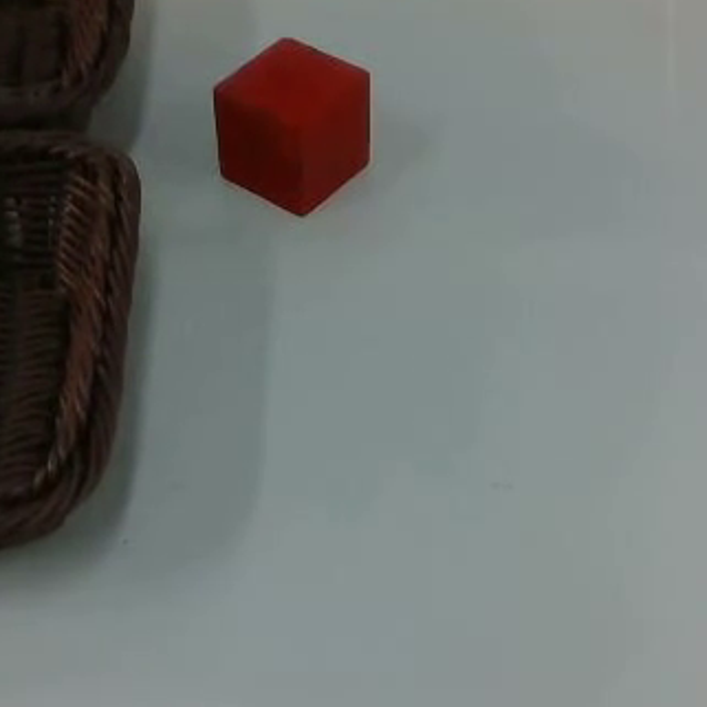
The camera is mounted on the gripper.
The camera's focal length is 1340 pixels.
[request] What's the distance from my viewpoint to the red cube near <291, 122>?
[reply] 55.9 cm
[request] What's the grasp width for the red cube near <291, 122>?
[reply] 7.8 cm
